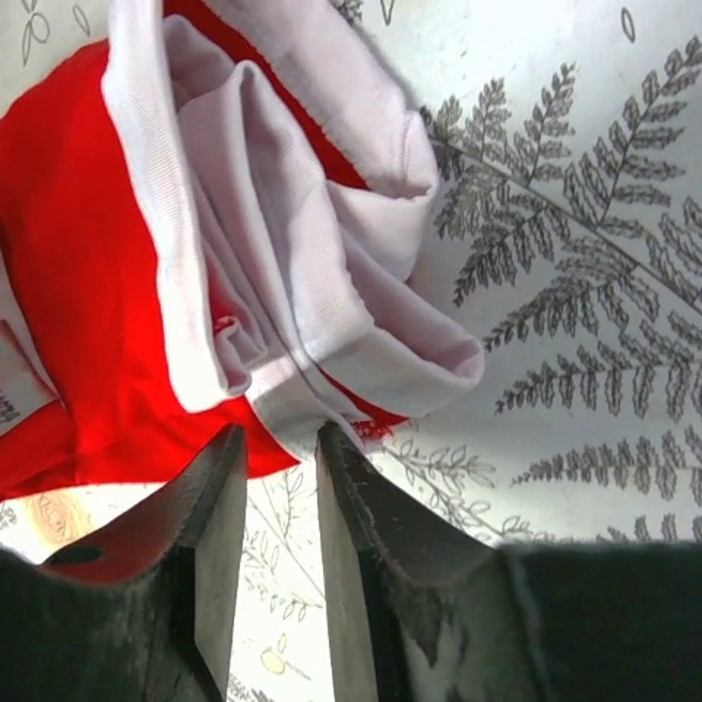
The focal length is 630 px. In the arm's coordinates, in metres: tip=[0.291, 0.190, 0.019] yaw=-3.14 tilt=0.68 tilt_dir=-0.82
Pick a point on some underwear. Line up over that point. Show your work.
Underwear: at (163, 237)
Going straight down, the gripper lands at: (280, 435)
Error right in the image ≈ -0.017 m
Error up in the image ≈ 0.049 m
Image right, in the arm's axes = (cos(yaw), sin(yaw)) = (cos(-3.14), sin(-3.14)) = (-1.000, -0.002)
Image up, in the arm's axes = (-sin(yaw), cos(yaw)) = (0.002, -1.000)
Move = error right * image right + error up * image up = -0.017 * (-1.000, -0.002) + 0.049 * (0.002, -1.000) = (0.017, -0.049) m
Target = tip + move = (0.291, 0.190) + (0.017, -0.049) = (0.308, 0.141) m
Distance to move = sqrt(0.017^2 + (-0.049)^2) = 0.052 m
Lined up already (within 0.02 m)? 0.052 >= 0.02, so no
